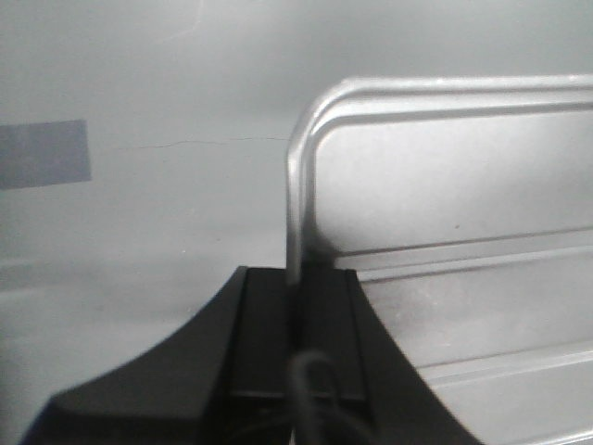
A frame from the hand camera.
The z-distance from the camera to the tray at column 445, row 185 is 136 millimeters.
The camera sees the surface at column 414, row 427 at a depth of 62 millimeters.
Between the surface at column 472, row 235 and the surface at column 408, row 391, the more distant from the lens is the surface at column 472, row 235.
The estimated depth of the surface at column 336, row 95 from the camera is 114 millimeters.
